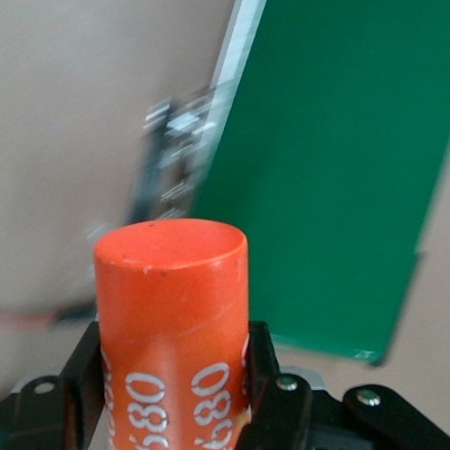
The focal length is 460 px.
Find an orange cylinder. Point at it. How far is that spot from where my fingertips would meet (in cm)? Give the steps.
Where the fingertips would meet: at (179, 345), depth: about 16.4 cm
Orange cylinder: at (171, 274), depth: about 11.5 cm
Ahead = object depth - fingertip depth = 11.5 - 16.4 = -4.9 cm
Right of the fingertips: about 0.1 cm
Down from the fingertips: about -3.7 cm
Total distance = sqrt(ahead^2 + right^2 + down^2) = sqrt((-4.9)^2 + 0.1^2 + (-3.7)^2) = 6.1 cm
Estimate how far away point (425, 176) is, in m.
0.28
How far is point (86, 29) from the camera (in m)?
0.28
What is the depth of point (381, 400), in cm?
10.5
